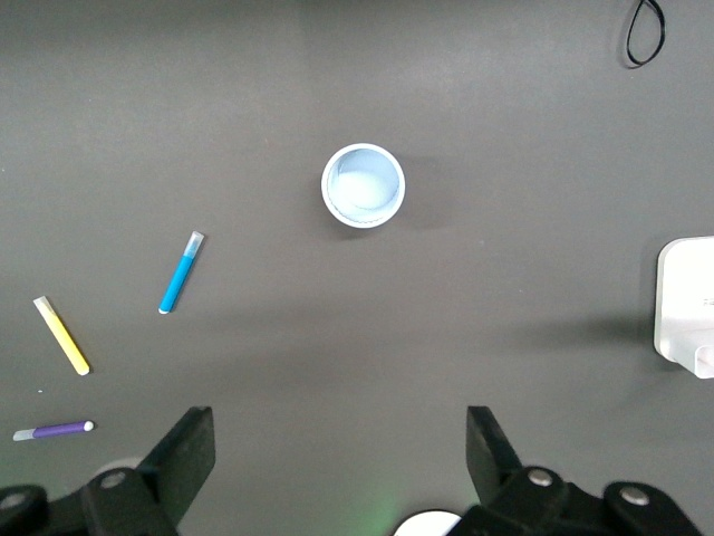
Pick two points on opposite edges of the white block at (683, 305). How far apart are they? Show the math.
Physical size ≈ 15.9 cm
Edges: (683, 239), (683, 366)
Apparent size = 366 − 239 = 127 px
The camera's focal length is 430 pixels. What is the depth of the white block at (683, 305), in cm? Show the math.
Depth = focal length × physical size / apparent size = 430 × 15.9 / 127 = 53.8 cm
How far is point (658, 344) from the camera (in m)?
0.574
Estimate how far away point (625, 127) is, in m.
0.523
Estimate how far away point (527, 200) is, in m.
0.553
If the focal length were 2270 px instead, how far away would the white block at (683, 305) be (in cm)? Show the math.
Depth = focal length × physical size / apparent size = 2270 × 15.9 / 127 = 284.2 cm
